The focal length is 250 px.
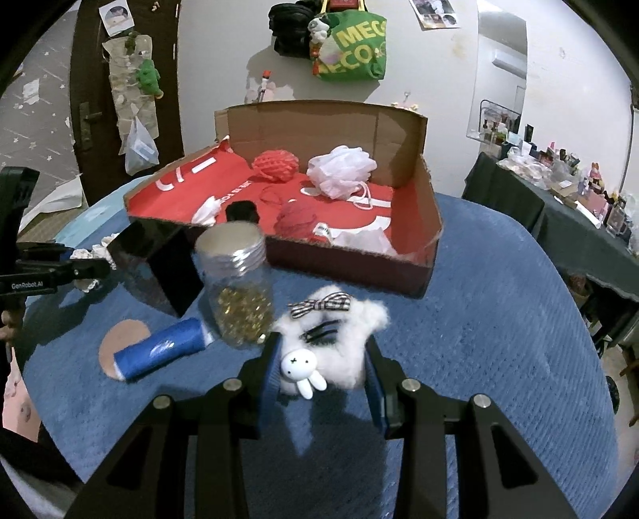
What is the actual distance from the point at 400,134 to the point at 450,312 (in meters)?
0.29

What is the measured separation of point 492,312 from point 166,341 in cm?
27.1

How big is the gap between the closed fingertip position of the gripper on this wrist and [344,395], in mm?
39

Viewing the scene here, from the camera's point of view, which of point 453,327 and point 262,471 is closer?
point 262,471

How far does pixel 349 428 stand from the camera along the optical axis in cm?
12.1

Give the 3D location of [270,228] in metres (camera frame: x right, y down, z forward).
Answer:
(-0.055, -0.054, 0.267)

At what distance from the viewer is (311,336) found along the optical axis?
116mm

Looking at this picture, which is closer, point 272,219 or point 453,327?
point 453,327

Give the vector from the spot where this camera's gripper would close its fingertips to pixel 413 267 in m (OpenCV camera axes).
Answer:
(0.068, -0.044, 0.043)

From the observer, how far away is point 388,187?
0.38 meters

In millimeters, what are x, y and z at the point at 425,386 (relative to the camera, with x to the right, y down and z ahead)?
(37, 38, 74)

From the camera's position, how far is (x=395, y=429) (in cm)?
6.3

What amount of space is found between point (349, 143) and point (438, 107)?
94.5 centimetres

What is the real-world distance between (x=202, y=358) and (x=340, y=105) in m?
0.39

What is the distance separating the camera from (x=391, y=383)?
79mm

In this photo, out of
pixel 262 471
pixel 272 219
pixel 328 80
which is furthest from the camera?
pixel 328 80

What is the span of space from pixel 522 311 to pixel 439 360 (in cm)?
13.0

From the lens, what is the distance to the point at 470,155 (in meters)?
0.97

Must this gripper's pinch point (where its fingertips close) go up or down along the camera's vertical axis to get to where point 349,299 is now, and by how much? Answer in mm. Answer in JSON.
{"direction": "up", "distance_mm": 25}

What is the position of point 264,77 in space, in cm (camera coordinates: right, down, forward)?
(-27.9, -99.3, 89.3)

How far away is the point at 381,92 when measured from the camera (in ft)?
2.98

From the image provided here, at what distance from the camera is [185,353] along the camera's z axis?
14.6cm

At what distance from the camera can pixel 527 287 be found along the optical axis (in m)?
0.21

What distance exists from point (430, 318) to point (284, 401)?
130 millimetres

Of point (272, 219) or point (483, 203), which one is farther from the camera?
point (483, 203)

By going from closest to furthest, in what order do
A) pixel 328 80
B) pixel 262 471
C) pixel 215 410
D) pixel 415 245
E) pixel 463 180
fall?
pixel 215 410, pixel 262 471, pixel 415 245, pixel 328 80, pixel 463 180

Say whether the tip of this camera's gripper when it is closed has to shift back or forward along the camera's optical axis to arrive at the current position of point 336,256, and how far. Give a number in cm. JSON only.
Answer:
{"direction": "forward", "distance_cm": 5.9}
